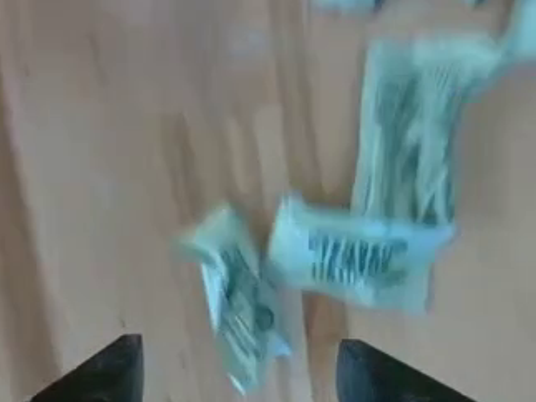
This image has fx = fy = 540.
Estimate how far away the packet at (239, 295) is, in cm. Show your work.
Actual size ≈ 5.7 cm
Opposite edges: (210, 214), (265, 368)
Size in the image = √((265 - 210)² + (368 - 214)²) = 164 px
Distance from the camera = focal length × actual size / size in the image = 540 × 5.7 / 164 = 18.8 cm
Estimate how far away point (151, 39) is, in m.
0.17
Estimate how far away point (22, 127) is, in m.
0.17
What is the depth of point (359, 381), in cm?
9.9
